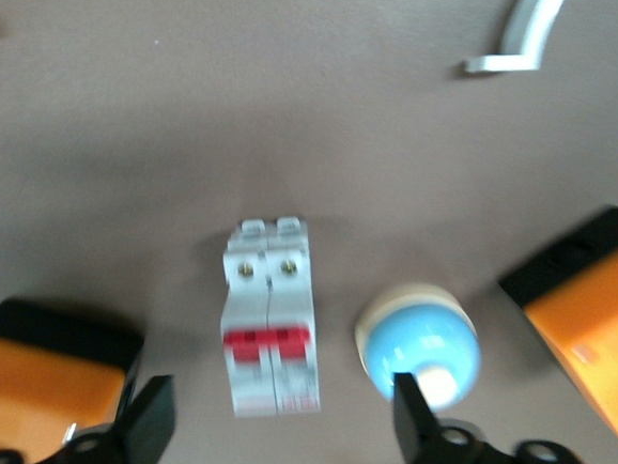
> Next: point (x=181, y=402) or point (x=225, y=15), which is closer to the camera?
point (x=225, y=15)
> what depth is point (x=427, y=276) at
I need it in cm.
22.2 cm
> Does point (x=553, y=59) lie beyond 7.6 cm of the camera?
yes
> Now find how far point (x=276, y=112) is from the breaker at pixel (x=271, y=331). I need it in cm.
9.8 cm
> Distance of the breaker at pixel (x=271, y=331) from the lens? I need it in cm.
15.4 cm
